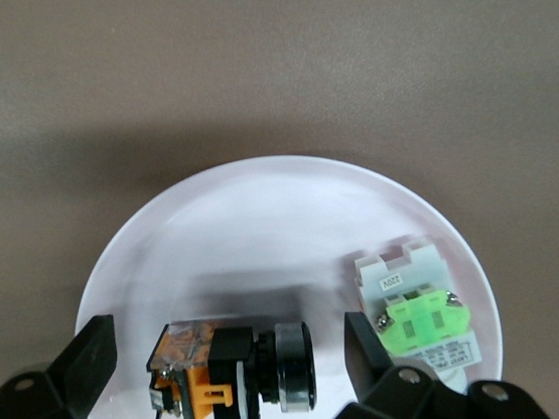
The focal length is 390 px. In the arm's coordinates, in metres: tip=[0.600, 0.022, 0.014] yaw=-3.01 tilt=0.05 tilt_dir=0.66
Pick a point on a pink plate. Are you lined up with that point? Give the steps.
Pink plate: pixel (263, 206)
Where the gripper would land: (232, 302)
Offset right in the picture ≈ 0.014 m
Offset up in the picture ≈ 0.046 m
Picture right, in the arm's axes = (cos(yaw), sin(yaw)) = (cos(-3.01), sin(-3.01)) = (-0.991, -0.131)
Picture up, in the arm's axes = (-sin(yaw), cos(yaw)) = (0.131, -0.991)
Move = offset right × picture right + offset up × picture up = 0.014 × (-0.991, -0.131) + 0.046 × (0.131, -0.991) = (-0.008, -0.047) m
Goal = tip + move = (0.600, 0.022) + (-0.008, -0.047) = (0.592, -0.025) m
Length of the move = √((-0.008)² + (-0.047)²) = 0.048 m
Lined up (within 0.02 m)? 0.048 ≥ 0.02, so no
